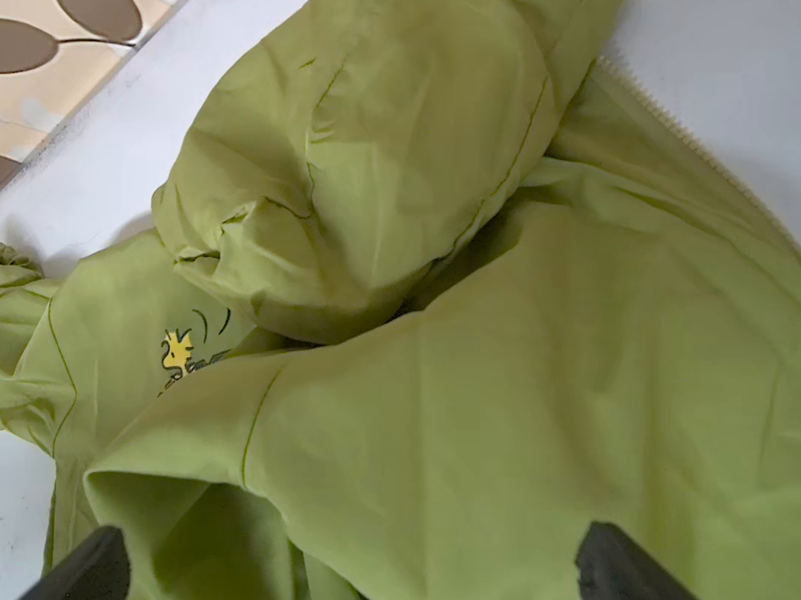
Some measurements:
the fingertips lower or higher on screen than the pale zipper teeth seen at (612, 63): lower
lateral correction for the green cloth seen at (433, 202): right
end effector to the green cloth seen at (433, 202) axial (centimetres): 14
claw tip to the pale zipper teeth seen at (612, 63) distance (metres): 0.23
